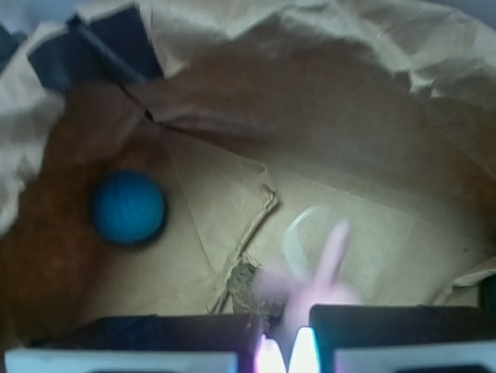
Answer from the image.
[INFO] the blue ball located at x=127, y=206 span across: 4 cm
[INFO] est. distance the pink bunny located at x=327, y=262 to the blue ball located at x=127, y=206: 11 cm
[INFO] depth reading for the pink bunny located at x=327, y=262: 17 cm
[INFO] estimated depth of the blue ball located at x=127, y=206: 16 cm
